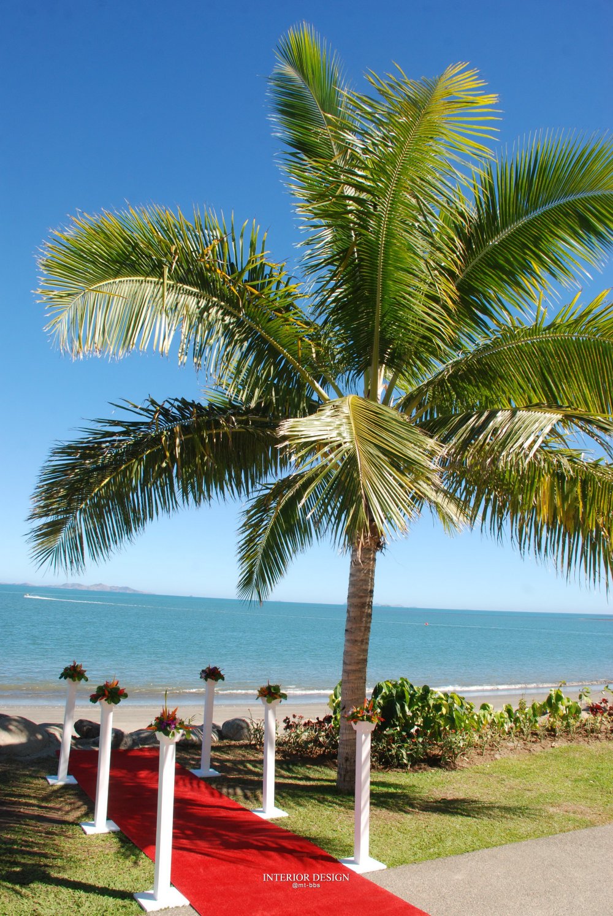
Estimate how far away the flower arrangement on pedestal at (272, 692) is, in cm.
660.2
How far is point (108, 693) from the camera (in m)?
5.980
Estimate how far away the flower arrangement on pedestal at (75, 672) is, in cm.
705.5
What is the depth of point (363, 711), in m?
5.465
